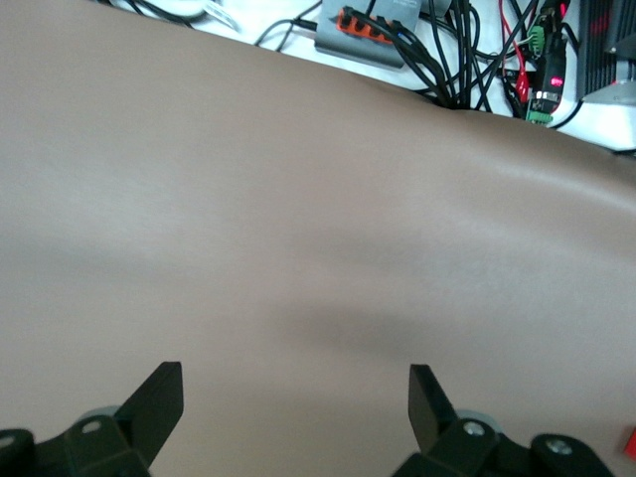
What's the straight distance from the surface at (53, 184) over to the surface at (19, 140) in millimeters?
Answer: Roughly 49 millimetres.
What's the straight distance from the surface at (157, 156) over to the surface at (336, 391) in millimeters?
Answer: Roughly 293 millimetres.
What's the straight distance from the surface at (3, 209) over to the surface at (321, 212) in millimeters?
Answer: Roughly 297 millimetres.
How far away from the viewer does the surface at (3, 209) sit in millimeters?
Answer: It's 354 millimetres away.
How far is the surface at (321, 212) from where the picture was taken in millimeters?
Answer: 386 millimetres or so.
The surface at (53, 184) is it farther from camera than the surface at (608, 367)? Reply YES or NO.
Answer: NO
